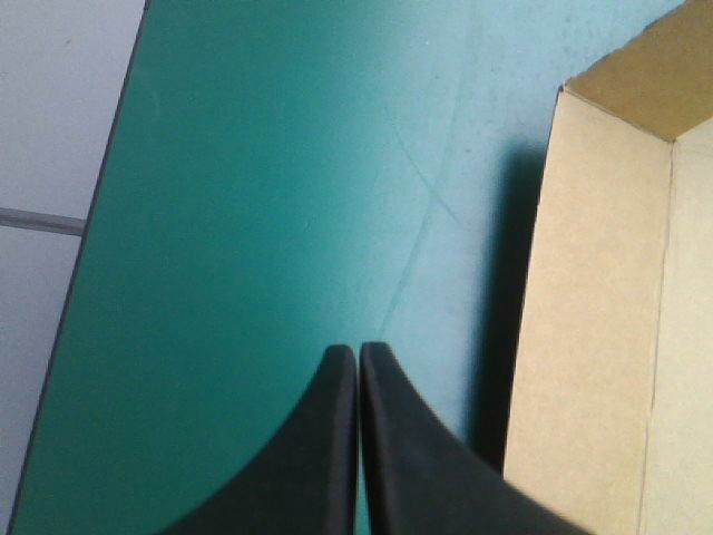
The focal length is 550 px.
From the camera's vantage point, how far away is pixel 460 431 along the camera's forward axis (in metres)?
0.304

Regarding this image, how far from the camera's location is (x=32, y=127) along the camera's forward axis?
1.030 ft

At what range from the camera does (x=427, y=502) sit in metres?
0.063

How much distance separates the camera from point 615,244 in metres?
0.321

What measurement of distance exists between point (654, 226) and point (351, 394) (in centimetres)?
29.8

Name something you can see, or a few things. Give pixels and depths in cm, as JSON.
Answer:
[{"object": "teal-green covered bench", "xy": [257, 167], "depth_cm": 32.6}]

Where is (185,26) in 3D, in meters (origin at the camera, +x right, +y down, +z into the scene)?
(-0.101, -0.131, 0.339)

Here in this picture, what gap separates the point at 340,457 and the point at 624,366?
0.285 meters

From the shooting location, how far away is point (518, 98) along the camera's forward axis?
13.48 inches

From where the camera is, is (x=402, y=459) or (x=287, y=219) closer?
(x=402, y=459)

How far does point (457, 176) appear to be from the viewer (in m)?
0.331

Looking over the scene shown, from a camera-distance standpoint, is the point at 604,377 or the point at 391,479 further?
the point at 604,377

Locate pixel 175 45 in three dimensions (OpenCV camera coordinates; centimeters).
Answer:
(-10.7, -11.8, 33.6)

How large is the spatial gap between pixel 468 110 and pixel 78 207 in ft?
0.766

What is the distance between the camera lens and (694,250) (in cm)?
32.8

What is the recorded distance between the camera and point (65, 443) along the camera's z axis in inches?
11.47
